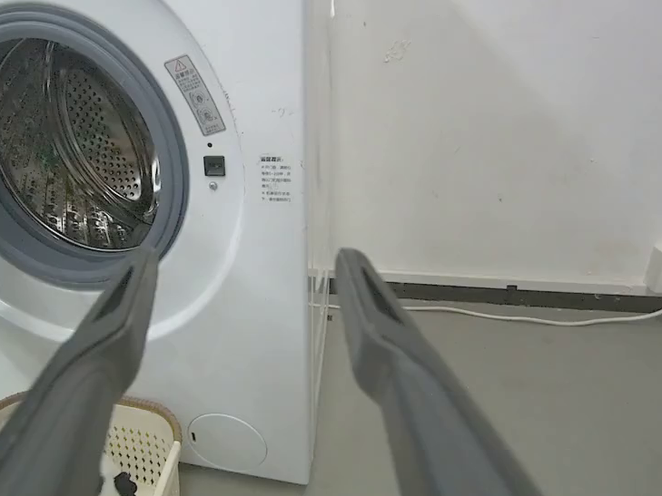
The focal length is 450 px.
**Question:** Guess how far the point at 413,118 is from the lens. Reply in plain English.
**Answer:** Estimated at 0.93 m.

**Question:** Answer this for the image: the point at 91,218 closer to the camera than the point at 409,226? Yes or no?
**Answer:** yes

**Question:** How long would a straight line from the point at 462,350 to the point at 528,318 be? Reply in plain English.
**Answer:** Looks like 0.19 m.

**Question:** Depth reading at the point at 528,318? Reply in plain English.
**Answer:** Looks like 1.06 m.

**Question:** Compute the depth of the point at 462,350 in camera coordinates. Reply in plain English.
**Answer:** That's 0.96 m.

**Question:** What depth does the camera see the point at 393,243 at? Reply in plain English.
**Answer:** Somewhere near 1.05 m.

**Question:** Give the depth of the point at 480,197 relative to the camera. Reply in plain English.
**Answer:** That's 0.99 m.

